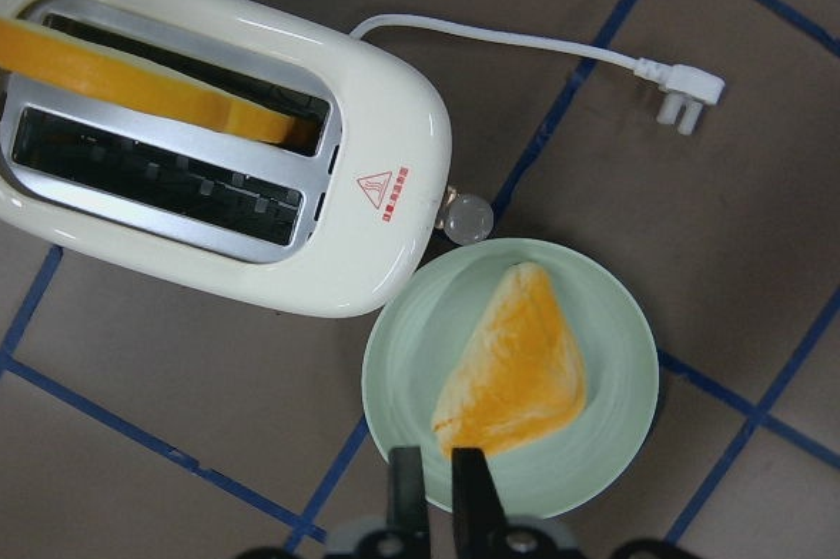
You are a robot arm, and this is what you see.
What about the toaster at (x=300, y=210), within 8cm of the jaw tips?
A) Yes
B) No
B) No

